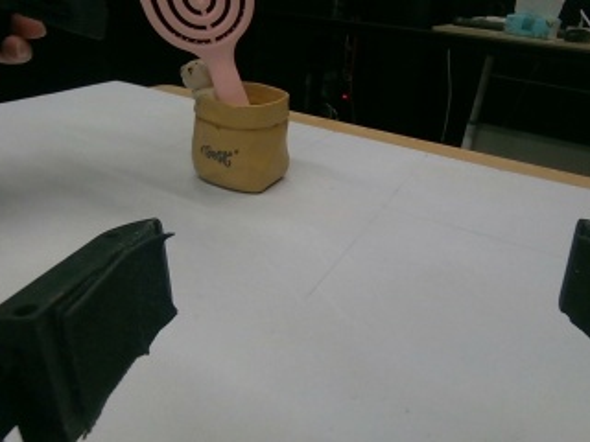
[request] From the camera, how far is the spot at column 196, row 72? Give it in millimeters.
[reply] 314
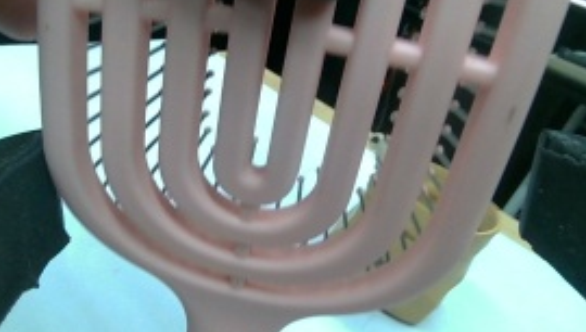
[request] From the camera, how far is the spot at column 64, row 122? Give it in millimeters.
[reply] 76
